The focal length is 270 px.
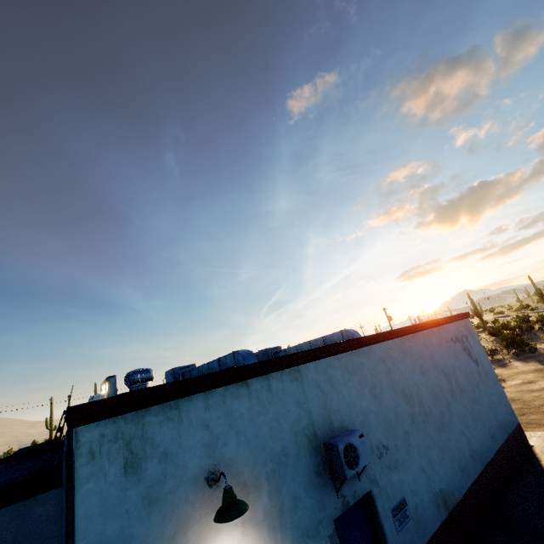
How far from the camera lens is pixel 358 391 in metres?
6.30

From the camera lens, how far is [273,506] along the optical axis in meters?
4.30

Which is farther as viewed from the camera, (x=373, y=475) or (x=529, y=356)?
(x=529, y=356)

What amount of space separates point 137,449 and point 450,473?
7.65 metres

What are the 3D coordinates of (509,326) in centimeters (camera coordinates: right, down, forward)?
(3930, 907, 4500)

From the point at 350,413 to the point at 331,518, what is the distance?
1.82 m

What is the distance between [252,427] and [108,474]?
2.10 metres

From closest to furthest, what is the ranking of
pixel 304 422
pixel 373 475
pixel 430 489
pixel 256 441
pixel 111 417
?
pixel 111 417 < pixel 256 441 < pixel 304 422 < pixel 373 475 < pixel 430 489

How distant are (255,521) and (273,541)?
0.42 metres

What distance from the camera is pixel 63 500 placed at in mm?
3670

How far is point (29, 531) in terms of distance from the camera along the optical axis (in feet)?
12.7

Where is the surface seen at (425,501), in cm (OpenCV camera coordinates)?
(344, 513, 609)

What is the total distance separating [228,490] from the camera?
355cm

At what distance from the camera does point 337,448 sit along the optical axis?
491 centimetres

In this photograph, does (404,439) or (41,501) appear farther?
(404,439)

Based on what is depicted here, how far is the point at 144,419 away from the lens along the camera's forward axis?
3.83 meters

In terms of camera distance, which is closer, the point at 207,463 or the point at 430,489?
the point at 207,463

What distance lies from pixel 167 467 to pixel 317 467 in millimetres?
2738

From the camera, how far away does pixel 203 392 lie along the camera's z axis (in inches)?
172

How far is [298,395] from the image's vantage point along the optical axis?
5.38 meters

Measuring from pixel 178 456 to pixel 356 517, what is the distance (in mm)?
3824

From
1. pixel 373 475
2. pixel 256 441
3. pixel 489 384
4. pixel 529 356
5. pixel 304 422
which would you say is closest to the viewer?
pixel 256 441

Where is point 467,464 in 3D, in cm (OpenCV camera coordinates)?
(538, 529, 747)
